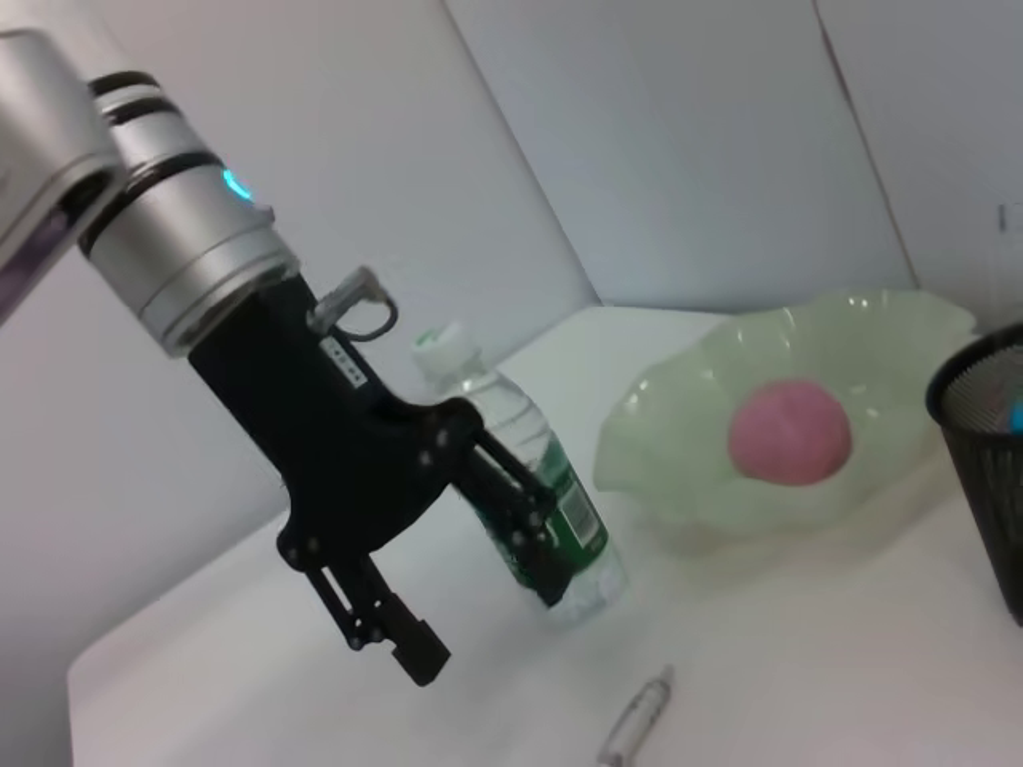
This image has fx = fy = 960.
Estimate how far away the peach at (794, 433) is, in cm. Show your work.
Real size ~ 6.3 cm
Opposite edges: (729, 433), (851, 433)
Apparent size = 851 - 729 = 122 px
Distance from the camera = focal length * real size / apparent size = 960 * 6.3 / 122 = 49.6 cm
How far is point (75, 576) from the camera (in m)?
0.853
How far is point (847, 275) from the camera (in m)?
0.691
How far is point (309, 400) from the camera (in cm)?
36.1
